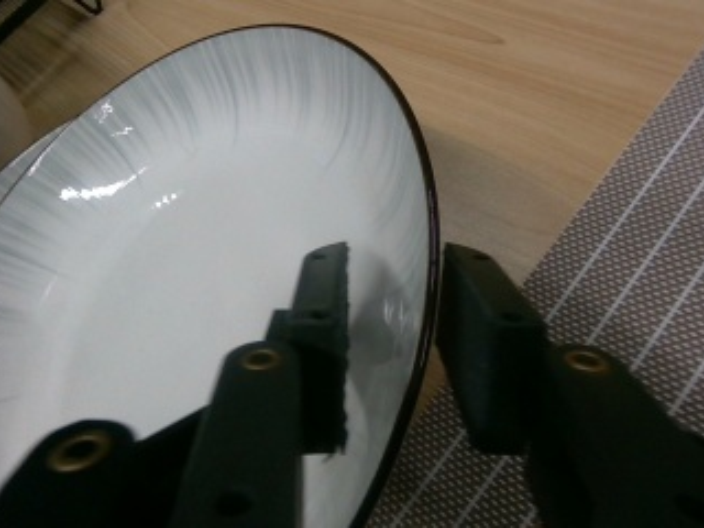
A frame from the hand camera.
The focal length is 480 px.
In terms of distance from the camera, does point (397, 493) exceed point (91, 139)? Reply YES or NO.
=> NO.
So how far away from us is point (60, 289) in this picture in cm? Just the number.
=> 18.8
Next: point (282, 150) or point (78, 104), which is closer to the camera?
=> point (282, 150)
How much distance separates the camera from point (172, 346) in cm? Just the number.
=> 17.0
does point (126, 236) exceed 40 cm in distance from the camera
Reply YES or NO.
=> NO.
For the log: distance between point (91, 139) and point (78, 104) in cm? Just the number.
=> 10.1
